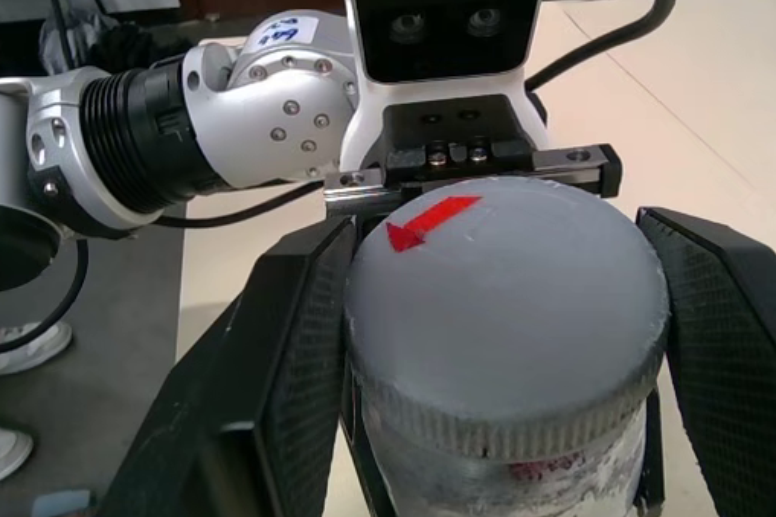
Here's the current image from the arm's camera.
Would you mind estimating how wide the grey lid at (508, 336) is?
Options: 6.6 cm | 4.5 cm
4.5 cm
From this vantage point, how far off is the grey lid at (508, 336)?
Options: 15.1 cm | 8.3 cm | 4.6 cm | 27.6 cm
8.3 cm
